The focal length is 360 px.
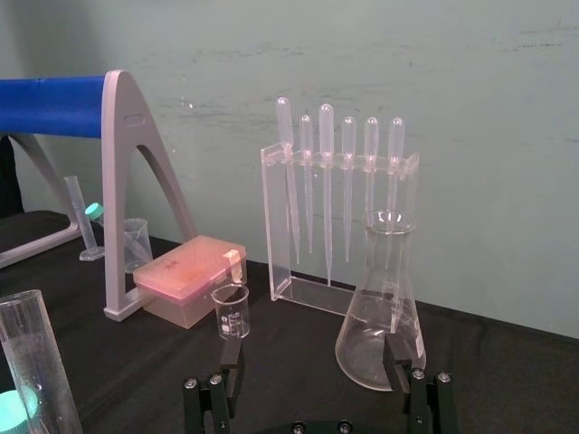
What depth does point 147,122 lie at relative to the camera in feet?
1.356

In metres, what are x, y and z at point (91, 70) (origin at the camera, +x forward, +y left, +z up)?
(0.949, 0.541, 0.409)

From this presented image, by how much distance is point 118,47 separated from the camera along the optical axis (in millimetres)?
869

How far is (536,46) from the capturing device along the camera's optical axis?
1.596ft

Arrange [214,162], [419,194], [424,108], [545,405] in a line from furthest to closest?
[214,162] → [419,194] → [424,108] → [545,405]

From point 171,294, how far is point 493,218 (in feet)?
1.698

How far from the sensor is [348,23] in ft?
1.954

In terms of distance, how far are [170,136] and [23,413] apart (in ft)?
2.671

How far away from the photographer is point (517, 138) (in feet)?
1.754

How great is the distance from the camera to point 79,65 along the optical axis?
0.966 meters

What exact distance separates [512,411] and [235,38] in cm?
73.2

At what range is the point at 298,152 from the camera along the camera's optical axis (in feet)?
1.281

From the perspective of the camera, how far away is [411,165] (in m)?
0.333

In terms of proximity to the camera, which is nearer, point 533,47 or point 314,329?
point 314,329

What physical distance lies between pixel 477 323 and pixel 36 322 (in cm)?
39.9

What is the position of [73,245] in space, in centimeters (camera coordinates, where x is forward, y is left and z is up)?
(61.7, 38.3, -4.0)

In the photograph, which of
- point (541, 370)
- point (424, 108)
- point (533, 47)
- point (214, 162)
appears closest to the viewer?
point (541, 370)

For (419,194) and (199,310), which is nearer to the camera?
(199,310)

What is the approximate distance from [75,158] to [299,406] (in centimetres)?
113.2

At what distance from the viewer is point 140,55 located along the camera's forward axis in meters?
0.843

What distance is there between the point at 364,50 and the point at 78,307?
0.582m

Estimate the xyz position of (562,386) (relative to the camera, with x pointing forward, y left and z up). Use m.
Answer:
(0.312, -0.238, -0.145)

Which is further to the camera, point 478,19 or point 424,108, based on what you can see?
point 424,108
